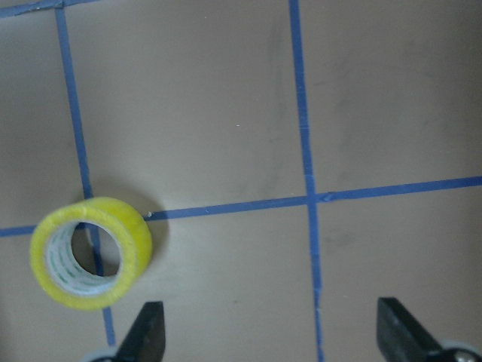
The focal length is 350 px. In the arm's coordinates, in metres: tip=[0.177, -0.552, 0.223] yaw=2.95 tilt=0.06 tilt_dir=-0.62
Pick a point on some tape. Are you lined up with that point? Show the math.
Tape: pixel (69, 284)
Going straight down, the gripper lands at: (266, 220)
Gap right in the image ≈ -0.207 m
Gap up in the image ≈ -0.060 m
Image right, in the arm's axes = (cos(yaw), sin(yaw)) = (cos(2.95), sin(2.95)) = (-0.982, 0.190)
Image up, in the arm's axes = (-sin(yaw), cos(yaw)) = (-0.190, -0.982)
Move = gap right · image right + gap up · image up = -0.207 · (-0.982, 0.190) + (-0.060) · (-0.190, -0.982) = (0.215, 0.020) m
Goal = tip + move = (0.177, -0.552) + (0.215, 0.020) = (0.392, -0.532) m
Distance to move = √(0.215² + 0.020²) = 0.216 m
Lined up (within 0.02 m)? 0.216 ≥ 0.02, so no
